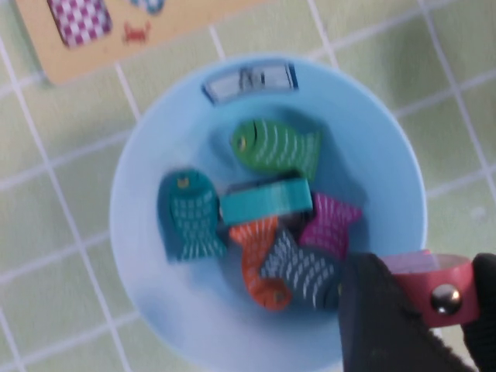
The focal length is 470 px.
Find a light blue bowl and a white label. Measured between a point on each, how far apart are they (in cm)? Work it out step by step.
Light blue bowl: pixel (364, 147), depth ~ 19.9 cm
White label: pixel (249, 79), depth ~ 19.2 cm
Difference across the image ~ 5.5 cm
Depth difference = 19.9 - 19.2 = 0.7 cm
Straight-line distance = sqrt(difference across the image**2 + depth difference**2) = sqrt(5.5**2 + 0.7**2) = 5.5 cm
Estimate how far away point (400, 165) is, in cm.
18.4
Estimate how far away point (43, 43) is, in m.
0.225
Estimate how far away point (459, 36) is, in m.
0.224
